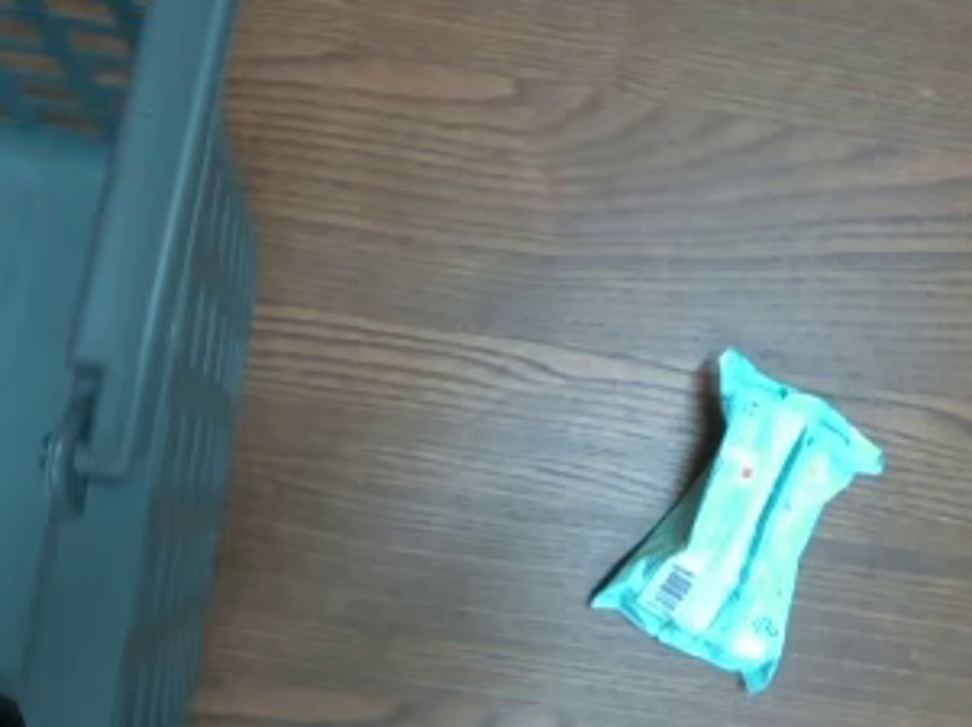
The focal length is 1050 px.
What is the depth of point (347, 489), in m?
0.460
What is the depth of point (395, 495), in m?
0.462
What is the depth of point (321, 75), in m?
0.483
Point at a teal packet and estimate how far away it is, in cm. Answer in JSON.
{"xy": [705, 579], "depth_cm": 44.3}
